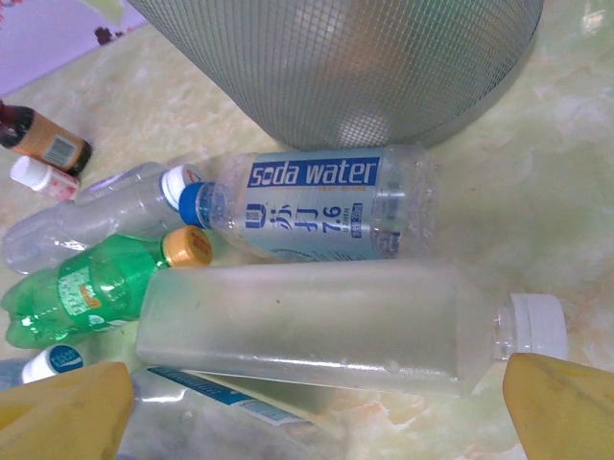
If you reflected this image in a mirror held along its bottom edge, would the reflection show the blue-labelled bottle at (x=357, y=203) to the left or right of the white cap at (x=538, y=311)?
Left
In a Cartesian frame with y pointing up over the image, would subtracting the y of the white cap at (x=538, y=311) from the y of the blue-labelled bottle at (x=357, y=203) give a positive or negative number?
Positive
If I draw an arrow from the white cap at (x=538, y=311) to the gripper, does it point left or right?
Left
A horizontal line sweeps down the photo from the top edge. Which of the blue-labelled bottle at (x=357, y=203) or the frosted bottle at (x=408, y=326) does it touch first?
The blue-labelled bottle
